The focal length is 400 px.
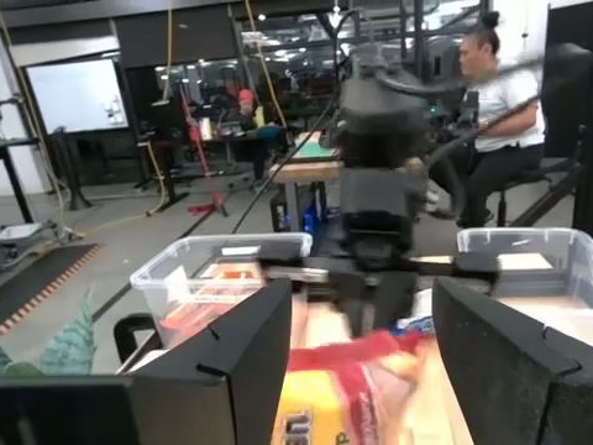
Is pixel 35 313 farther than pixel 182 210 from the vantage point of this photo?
No

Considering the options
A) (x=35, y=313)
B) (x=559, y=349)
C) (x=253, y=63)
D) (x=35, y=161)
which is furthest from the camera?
(x=35, y=161)

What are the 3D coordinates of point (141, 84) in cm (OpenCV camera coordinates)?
(-172.9, -154.3, 459.0)

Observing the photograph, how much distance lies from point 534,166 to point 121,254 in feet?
10.543

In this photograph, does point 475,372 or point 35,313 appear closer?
point 475,372

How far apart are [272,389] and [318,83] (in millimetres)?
4641

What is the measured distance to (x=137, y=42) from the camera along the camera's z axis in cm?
459.6

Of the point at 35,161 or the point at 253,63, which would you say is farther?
the point at 35,161

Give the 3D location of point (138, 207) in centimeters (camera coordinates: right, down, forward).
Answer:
(-185.7, -18.3, 486.0)

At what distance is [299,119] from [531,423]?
4.353 m

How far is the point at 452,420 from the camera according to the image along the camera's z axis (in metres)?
0.470

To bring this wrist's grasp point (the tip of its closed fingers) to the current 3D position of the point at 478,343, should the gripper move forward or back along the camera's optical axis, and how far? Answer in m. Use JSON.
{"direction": "back", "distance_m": 0.032}

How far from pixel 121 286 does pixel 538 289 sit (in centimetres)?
284.5

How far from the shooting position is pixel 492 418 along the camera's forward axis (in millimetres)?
73

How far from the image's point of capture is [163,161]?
4648 mm

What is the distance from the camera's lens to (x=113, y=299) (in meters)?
2.743

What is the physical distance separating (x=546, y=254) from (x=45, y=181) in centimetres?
589.2

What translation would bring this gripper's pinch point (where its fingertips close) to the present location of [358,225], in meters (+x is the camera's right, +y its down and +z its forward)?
(0.034, -0.017, 0.216)

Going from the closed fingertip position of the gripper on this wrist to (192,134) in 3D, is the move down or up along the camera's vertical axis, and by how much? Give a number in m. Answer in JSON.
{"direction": "up", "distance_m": 0.914}

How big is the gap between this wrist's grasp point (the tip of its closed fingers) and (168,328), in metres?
0.586

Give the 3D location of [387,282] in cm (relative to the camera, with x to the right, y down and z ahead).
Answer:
(7.1, 4.7, 30.9)

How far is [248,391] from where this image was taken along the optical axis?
6.8 centimetres

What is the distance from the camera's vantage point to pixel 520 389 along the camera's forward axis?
0.208 feet

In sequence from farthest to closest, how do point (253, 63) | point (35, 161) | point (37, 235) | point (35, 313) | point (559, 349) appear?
point (35, 161) → point (253, 63) → point (37, 235) → point (35, 313) → point (559, 349)

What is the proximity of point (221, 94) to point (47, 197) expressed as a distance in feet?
8.809

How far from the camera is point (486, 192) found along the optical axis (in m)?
2.181

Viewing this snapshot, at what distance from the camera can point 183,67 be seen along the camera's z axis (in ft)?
14.916
